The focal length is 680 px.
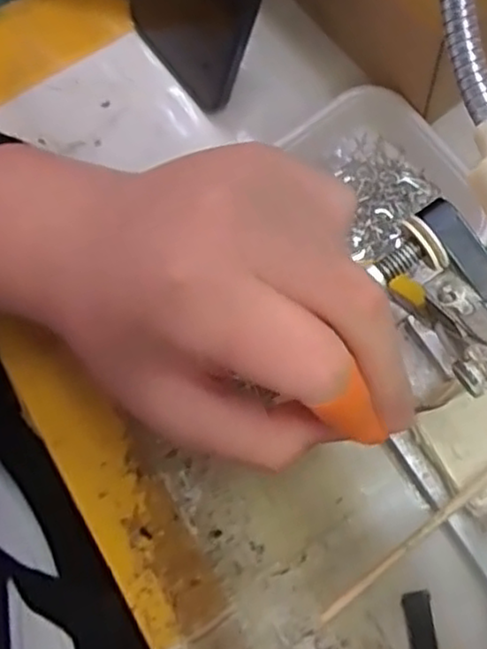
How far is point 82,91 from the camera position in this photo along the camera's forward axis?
372 mm

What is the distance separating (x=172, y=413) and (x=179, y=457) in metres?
0.11

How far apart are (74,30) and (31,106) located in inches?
2.02

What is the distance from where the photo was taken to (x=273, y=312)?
0.640ft

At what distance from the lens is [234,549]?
33.6 cm

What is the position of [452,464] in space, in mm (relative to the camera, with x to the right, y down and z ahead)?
(90, 58, 297)

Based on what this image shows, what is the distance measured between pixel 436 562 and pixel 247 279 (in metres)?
0.19

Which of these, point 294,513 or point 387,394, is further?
point 294,513

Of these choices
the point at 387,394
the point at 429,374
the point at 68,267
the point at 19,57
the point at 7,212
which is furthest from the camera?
the point at 19,57

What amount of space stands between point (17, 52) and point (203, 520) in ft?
0.88

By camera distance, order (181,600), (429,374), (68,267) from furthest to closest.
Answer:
1. (181,600)
2. (429,374)
3. (68,267)

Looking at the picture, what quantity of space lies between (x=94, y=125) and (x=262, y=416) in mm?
207

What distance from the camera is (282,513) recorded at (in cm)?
33.2

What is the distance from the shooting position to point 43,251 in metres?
0.25

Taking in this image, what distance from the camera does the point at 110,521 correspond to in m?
0.35

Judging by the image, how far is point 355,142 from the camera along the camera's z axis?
1.124 feet

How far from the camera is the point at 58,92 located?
373 mm

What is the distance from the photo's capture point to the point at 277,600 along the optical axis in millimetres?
332

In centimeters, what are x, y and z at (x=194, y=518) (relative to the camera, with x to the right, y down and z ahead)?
(-1.8, 8.2, 34.0)

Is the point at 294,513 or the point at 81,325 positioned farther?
the point at 294,513

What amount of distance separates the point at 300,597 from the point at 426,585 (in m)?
0.06

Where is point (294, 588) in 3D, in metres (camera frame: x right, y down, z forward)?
(0.026, 0.111, 0.331)

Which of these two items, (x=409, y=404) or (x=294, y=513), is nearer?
(x=409, y=404)
